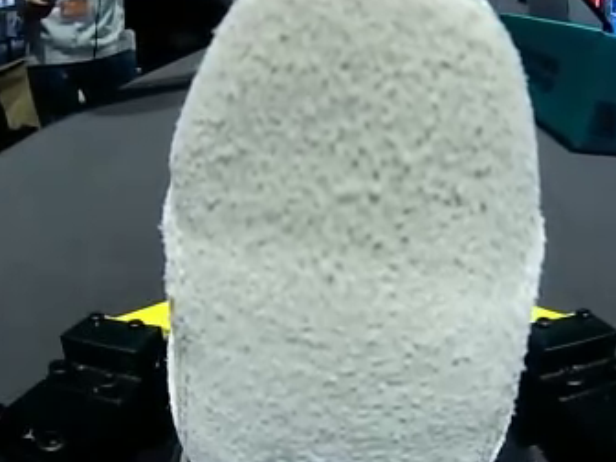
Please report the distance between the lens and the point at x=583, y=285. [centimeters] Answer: Estimated at 18.1 centimeters.
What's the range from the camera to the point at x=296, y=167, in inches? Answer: About 2.0 inches.
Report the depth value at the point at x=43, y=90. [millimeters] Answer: Close to 1018 millimeters.
